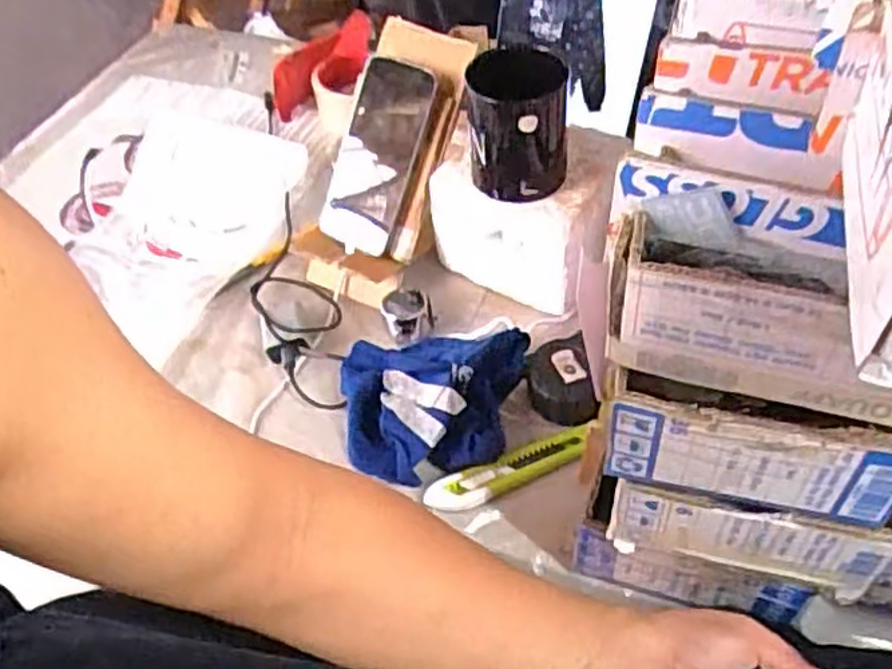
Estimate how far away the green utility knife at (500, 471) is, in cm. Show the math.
Edges: (422, 502), (589, 437)
Actual span across the line of sight ≈ 14.2 cm
Span in the image = √((589 − 422)² + (502 − 437)²) = 179 px
Focal length ≈ 810 px
Distance from the camera = focal length × actual span ÷ span in the image = 810 × 14.2 ÷ 179 = 64.3 cm
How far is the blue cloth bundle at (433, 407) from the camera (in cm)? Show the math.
Edges: (339, 376), (523, 376)
Actual span across the line of sight ≈ 15.1 cm
Span in the image = 523 − 339 = 184 px
Distance from the camera = focal length × actual span ÷ span in the image = 810 × 15.1 ÷ 184 = 66.5 cm
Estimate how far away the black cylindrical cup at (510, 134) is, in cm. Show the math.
Edges: (516, 45), (516, 203)
Actual span across the line of sight ≈ 12.9 cm
Span in the image = 203 − 45 = 158 px
Distance from the camera = focal length × actual span ÷ span in the image = 810 × 12.9 ÷ 158 = 66.1 cm
